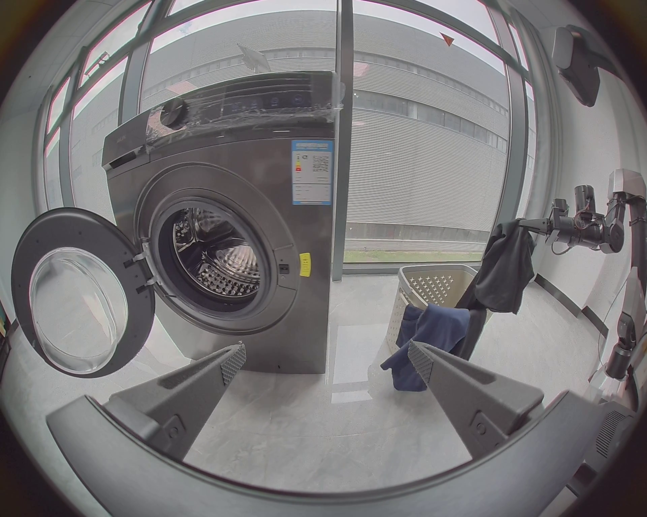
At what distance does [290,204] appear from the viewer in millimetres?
301

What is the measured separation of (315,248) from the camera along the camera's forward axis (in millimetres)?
342

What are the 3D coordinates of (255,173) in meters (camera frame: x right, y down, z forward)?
(-0.117, -0.146, 0.275)

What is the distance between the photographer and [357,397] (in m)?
0.505

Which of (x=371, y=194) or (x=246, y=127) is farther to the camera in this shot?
(x=371, y=194)

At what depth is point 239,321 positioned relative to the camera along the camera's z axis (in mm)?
447

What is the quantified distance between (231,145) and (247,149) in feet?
0.101

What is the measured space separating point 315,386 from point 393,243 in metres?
1.049

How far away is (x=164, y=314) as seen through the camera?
439mm

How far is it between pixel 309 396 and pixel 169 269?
60.1 cm

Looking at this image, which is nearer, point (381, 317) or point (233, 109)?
point (233, 109)

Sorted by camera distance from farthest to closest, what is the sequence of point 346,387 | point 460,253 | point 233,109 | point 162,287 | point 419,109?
point 460,253 → point 419,109 → point 346,387 → point 162,287 → point 233,109

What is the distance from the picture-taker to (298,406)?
47.6 cm

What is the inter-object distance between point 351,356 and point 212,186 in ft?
2.433

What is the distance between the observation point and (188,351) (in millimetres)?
534

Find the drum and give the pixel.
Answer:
(216, 252)

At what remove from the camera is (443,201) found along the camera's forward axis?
1089 mm

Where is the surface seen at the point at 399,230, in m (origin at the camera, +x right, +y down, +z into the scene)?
(0.548, -0.198, 1.190)
